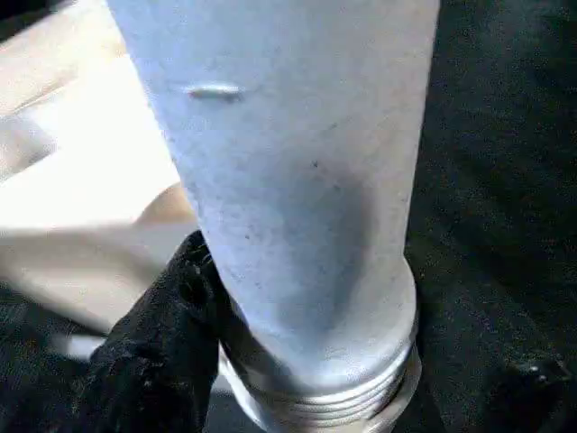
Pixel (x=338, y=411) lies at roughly 83 millimeters from the camera.
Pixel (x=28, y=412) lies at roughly 164 millimeters from the camera.
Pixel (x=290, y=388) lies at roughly 83 millimeters from the camera.
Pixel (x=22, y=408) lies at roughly 166 millimeters from the camera.
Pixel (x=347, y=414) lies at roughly 84 millimeters from the camera.
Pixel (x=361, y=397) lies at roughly 82 millimeters from the camera.
